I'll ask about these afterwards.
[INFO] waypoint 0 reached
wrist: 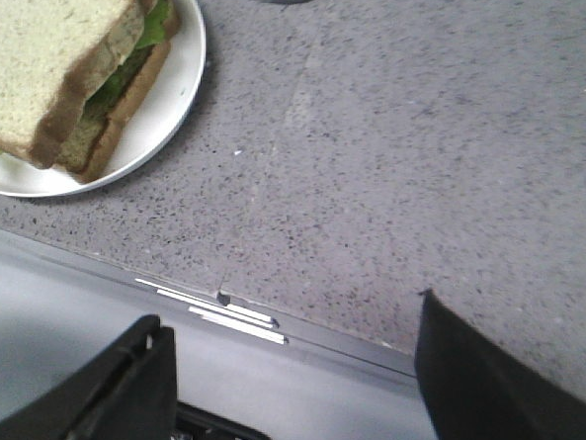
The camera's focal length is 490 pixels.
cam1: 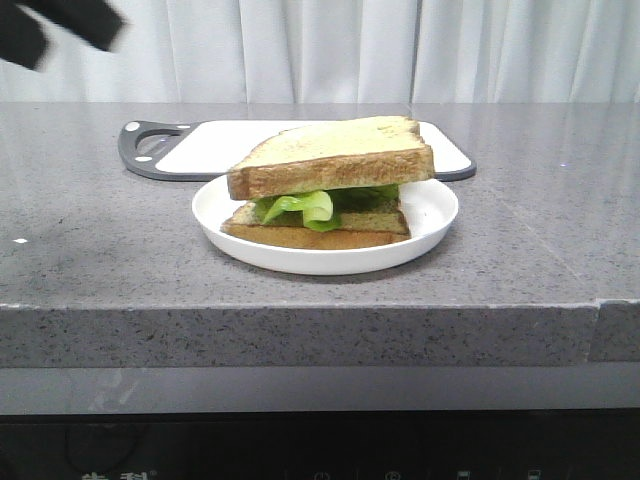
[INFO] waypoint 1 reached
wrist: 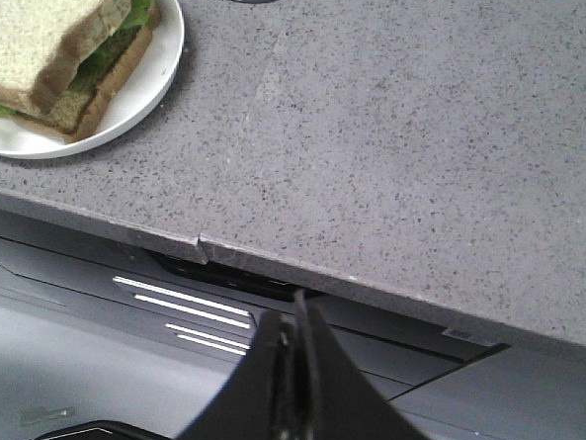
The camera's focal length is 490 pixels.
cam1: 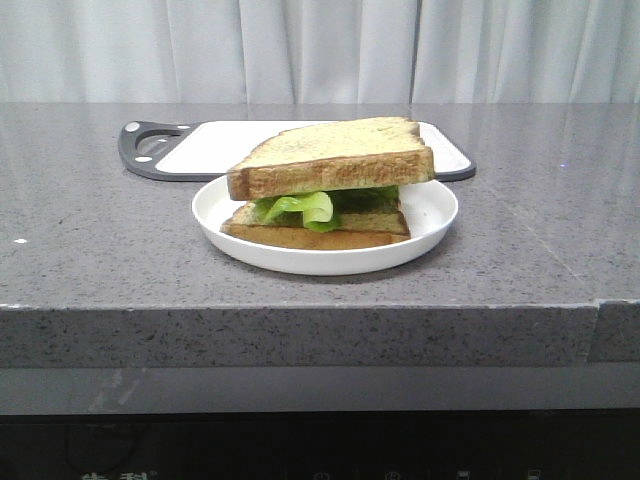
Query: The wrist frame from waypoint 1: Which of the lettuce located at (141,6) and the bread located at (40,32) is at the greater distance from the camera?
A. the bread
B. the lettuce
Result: B
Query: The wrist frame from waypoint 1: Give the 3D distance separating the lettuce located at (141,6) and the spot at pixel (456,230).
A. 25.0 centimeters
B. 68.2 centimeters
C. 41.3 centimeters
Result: A
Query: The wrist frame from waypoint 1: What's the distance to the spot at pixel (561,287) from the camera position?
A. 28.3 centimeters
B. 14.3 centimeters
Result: A
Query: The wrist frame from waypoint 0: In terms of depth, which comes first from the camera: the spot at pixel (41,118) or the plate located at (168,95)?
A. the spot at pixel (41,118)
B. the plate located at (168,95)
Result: A
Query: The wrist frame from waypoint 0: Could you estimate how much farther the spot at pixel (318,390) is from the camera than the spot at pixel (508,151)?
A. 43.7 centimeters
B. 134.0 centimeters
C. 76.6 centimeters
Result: C
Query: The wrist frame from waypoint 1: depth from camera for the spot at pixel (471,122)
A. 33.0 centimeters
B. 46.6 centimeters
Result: A
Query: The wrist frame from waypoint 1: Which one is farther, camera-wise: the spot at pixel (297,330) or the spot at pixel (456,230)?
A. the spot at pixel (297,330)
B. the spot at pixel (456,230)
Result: B
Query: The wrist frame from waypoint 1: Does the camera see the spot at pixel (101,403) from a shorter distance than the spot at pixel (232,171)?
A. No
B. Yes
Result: A
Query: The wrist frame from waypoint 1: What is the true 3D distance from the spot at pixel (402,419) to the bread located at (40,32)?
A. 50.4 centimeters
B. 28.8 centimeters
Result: B
